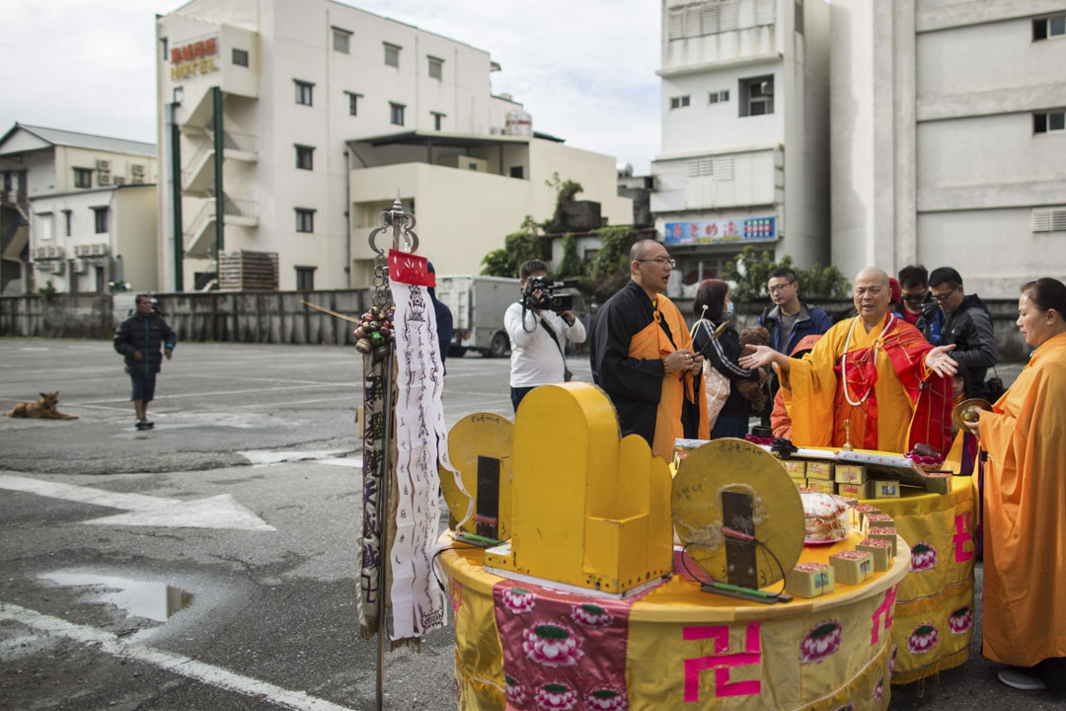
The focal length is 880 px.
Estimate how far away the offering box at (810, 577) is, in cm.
247.7
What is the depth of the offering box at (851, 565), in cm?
260.0
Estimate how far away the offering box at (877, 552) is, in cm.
272.9
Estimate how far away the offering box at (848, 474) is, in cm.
345.6
